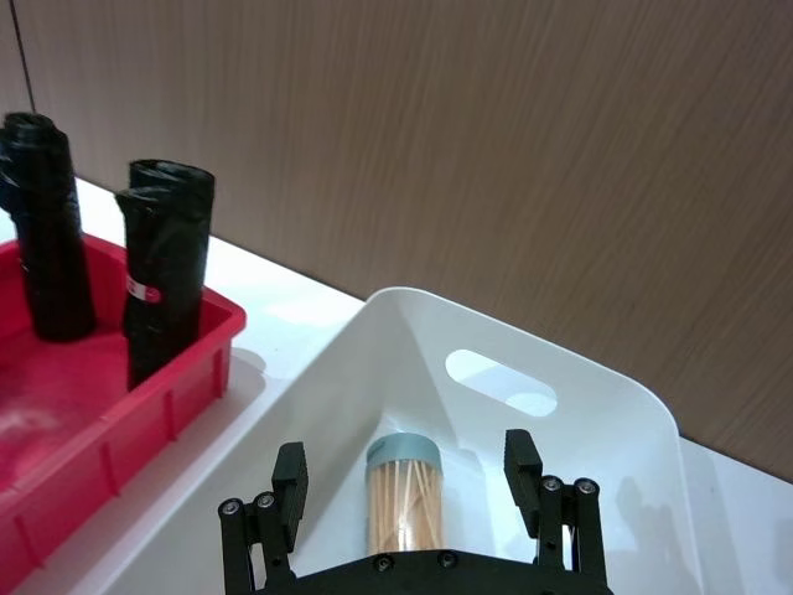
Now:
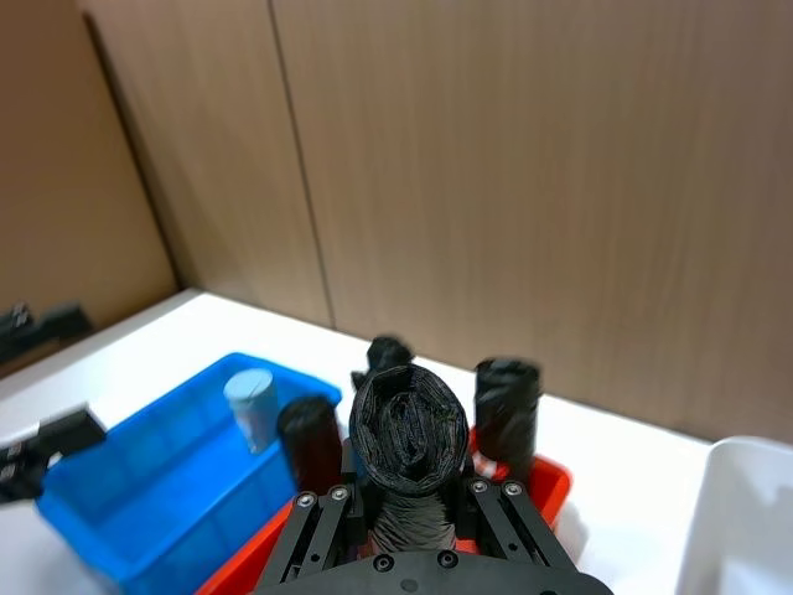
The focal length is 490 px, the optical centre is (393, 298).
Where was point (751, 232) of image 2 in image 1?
[475, 100]
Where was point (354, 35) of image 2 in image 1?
out of view
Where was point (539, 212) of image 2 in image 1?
[285, 38]
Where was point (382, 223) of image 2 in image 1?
[105, 17]
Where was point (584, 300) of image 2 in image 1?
[320, 155]
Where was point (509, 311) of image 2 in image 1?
[245, 159]
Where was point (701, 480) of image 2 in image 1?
[357, 314]
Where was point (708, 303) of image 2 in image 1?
[430, 173]
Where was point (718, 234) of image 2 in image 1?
[448, 97]
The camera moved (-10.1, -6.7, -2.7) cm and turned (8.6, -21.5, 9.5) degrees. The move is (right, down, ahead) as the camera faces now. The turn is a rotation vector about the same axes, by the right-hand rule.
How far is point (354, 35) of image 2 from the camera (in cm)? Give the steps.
In image 1: out of view, so can't triangulate
Depth by eye: about 50.5 cm
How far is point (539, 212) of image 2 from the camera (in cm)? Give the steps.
In image 1: (285, 38)
Lens distortion: small
Corrected for the turn = (285, 38) rotated by (-8.6, 21.5, -9.5) degrees = (439, 136)
Parallax in x = 439 - 539 = -100 px
Pixels from centre = 439 - 393 = 46 px
Depth = (focal length * move right - pixels from centre * move ahead) / parallax = (490 * (-10.1) - 46 * (-2.7)) / (-100) = (-4949 - (-124.2)) / (-100) = -4824.8 / (-100) = 48.2 cm
